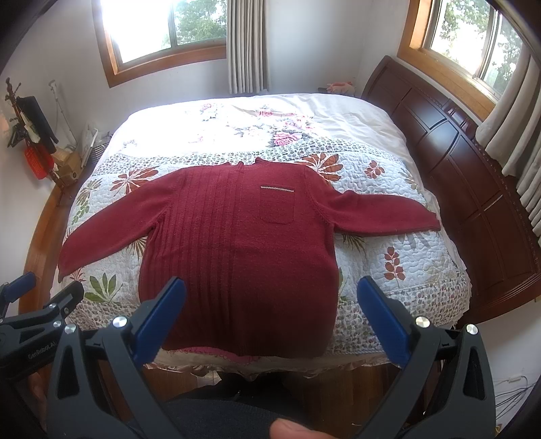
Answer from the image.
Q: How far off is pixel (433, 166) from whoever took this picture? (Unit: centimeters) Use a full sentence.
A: The range from the camera to pixel (433, 166) is 84.0 centimeters.
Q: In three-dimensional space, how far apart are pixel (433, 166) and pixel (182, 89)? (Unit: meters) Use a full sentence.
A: The distance of pixel (433, 166) from pixel (182, 89) is about 2.292 meters.
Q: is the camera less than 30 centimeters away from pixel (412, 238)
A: nope
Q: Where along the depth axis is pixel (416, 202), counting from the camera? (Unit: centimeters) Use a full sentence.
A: Pixel (416, 202) lies at roughly 56.2 centimeters from the camera.
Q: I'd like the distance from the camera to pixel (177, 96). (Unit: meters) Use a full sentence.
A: The estimated depth of pixel (177, 96) from the camera is 1.767 meters.
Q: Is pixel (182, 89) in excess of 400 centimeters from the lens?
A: nope
